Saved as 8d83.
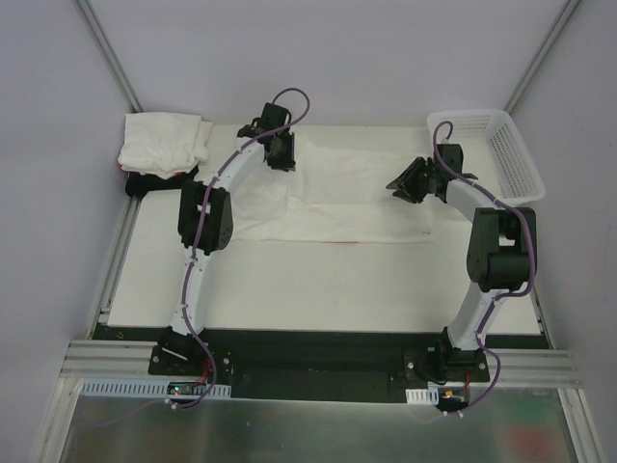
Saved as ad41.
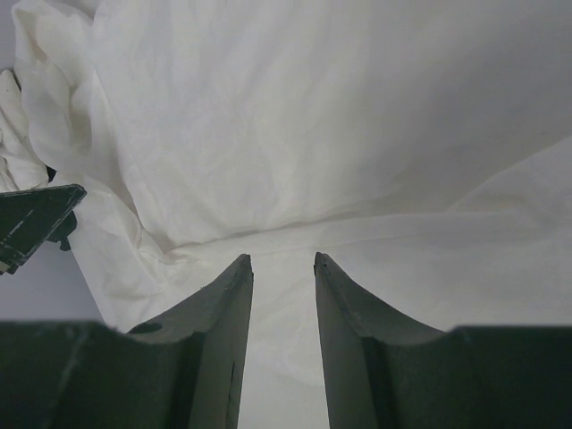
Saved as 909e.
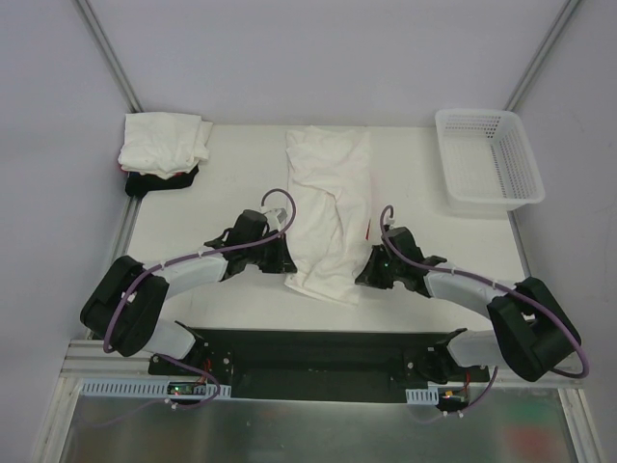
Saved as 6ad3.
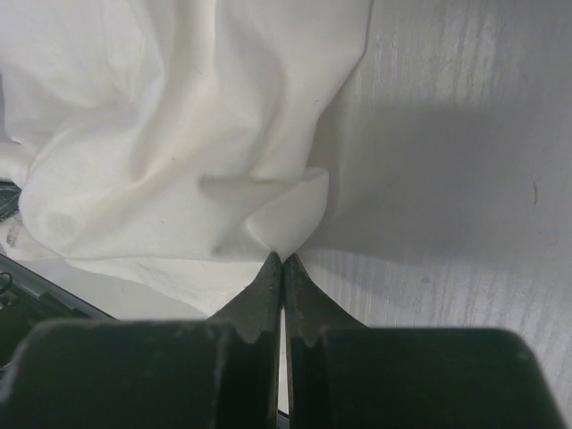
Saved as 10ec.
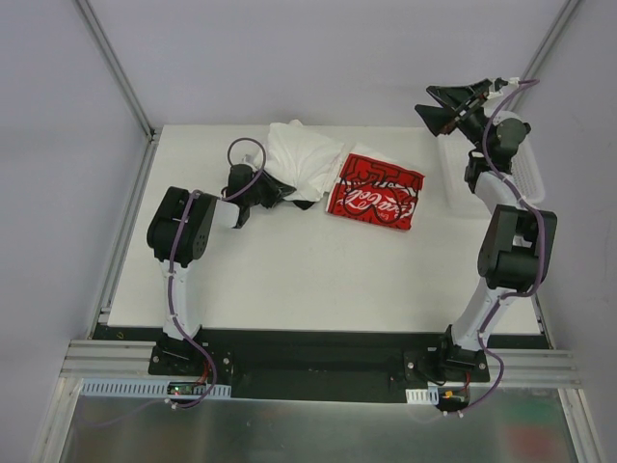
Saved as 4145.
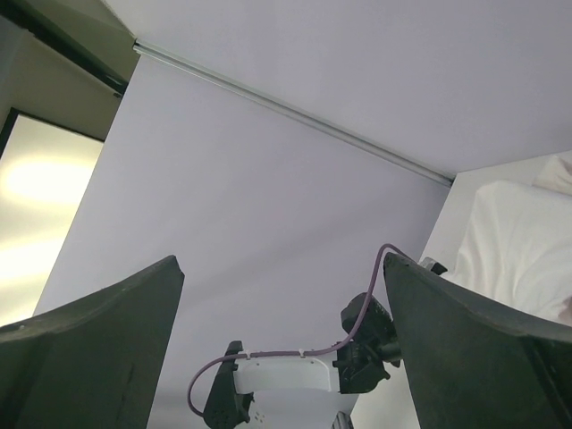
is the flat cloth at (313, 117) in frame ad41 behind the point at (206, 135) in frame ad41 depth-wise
No.
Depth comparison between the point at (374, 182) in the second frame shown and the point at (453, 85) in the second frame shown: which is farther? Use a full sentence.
Of the point at (374, 182) in the second frame shown and the point at (453, 85) in the second frame shown, the more remote from the camera is the point at (374, 182) in the second frame shown.
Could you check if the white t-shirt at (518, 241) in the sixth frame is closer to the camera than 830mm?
Yes.
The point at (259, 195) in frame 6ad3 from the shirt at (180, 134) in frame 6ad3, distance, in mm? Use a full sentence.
From the point at (259, 195) in frame 6ad3 to the shirt at (180, 134) in frame 6ad3 it is 39mm.
